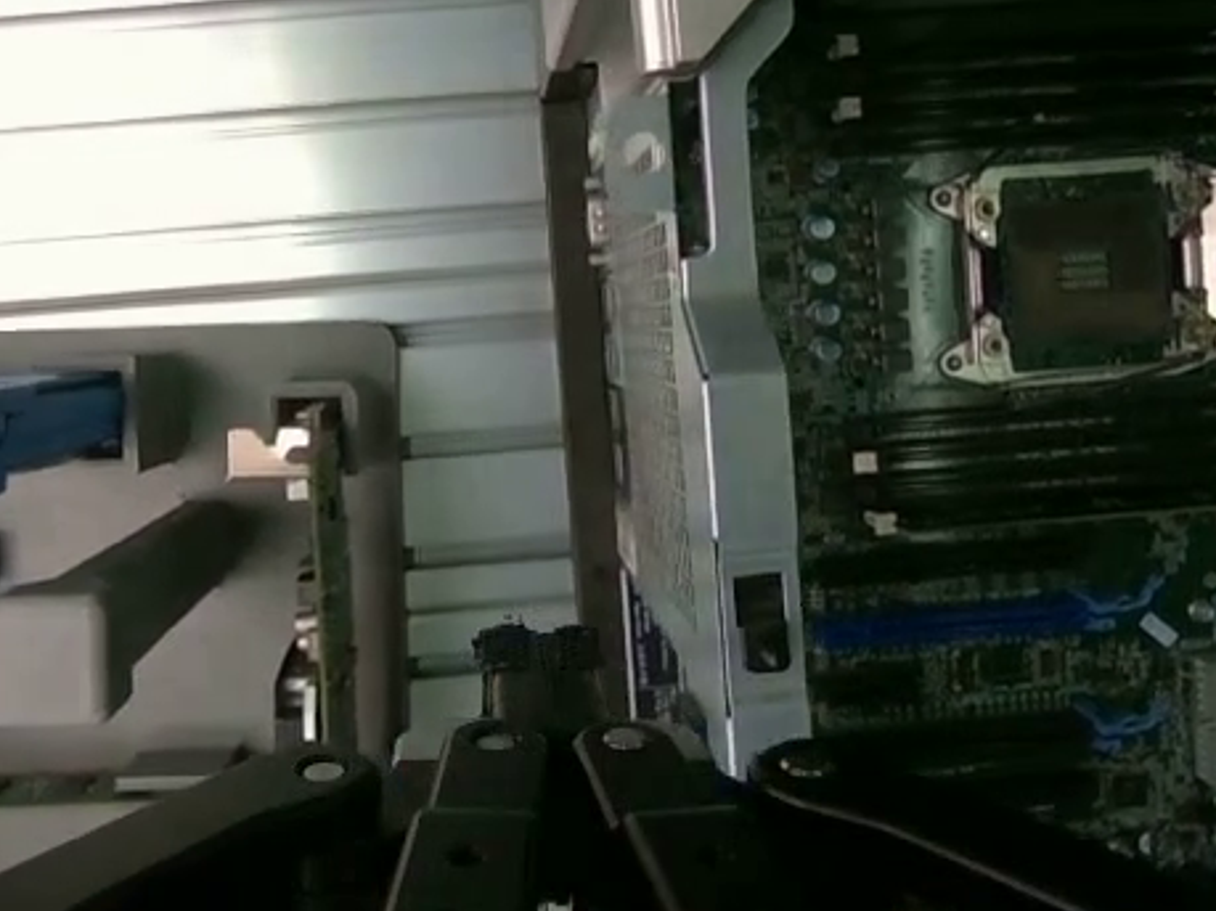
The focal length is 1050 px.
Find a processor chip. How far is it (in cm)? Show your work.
Location: (1082, 239)
Endpoints: (1081, 178), (1090, 363)
Size in the image = √((1090 - 1081)² + (363 - 178)²) = 185 px
True size ≈ 6.4 cm
Distance = focal length × true size / size in the image = 1050 × 6.4 / 185 = 36.3 cm
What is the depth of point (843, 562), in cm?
35.4
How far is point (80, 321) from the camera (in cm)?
37.1
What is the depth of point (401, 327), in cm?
37.2
